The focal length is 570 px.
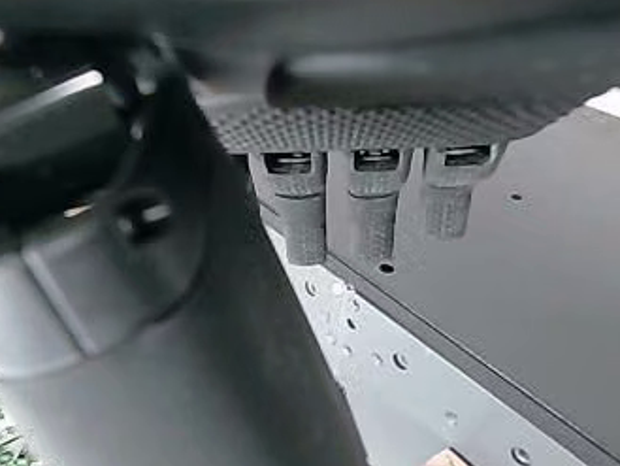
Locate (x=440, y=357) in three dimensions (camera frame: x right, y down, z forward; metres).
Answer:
(0.082, 0.078, 0.350)

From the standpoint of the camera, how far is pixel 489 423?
333 millimetres

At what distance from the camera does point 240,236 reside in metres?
0.066

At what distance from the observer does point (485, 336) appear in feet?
1.198

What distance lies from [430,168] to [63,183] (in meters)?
0.096

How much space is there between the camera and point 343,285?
40.7cm

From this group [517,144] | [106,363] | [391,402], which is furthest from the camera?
[517,144]

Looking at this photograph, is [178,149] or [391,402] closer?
[178,149]

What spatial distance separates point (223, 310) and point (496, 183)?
0.488 meters

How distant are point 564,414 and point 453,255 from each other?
0.494ft

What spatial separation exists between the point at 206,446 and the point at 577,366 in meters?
0.338

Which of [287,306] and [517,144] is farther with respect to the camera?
[517,144]

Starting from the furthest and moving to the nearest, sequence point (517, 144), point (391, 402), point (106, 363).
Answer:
1. point (517, 144)
2. point (391, 402)
3. point (106, 363)

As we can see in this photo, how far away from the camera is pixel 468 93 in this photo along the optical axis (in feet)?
0.219

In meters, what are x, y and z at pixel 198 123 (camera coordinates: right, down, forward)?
(-0.012, -0.012, 0.063)

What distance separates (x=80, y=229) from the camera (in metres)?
0.052

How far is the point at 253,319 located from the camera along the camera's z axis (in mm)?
66

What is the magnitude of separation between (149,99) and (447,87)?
0.103 ft

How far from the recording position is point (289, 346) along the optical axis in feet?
0.229

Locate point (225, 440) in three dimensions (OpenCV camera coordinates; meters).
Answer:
(-0.010, 0.024, 0.063)

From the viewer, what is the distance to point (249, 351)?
6.5 centimetres

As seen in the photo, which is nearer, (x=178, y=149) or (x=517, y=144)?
(x=178, y=149)

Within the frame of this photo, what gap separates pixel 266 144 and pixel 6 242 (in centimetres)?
4.3
